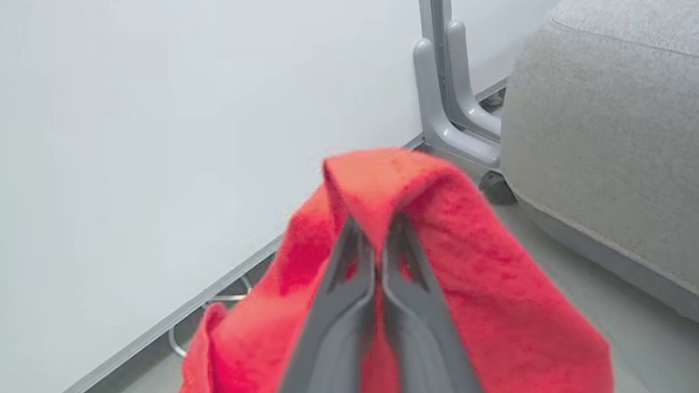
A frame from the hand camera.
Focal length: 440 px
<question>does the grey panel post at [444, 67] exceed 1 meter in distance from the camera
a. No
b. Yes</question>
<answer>a. No</answer>
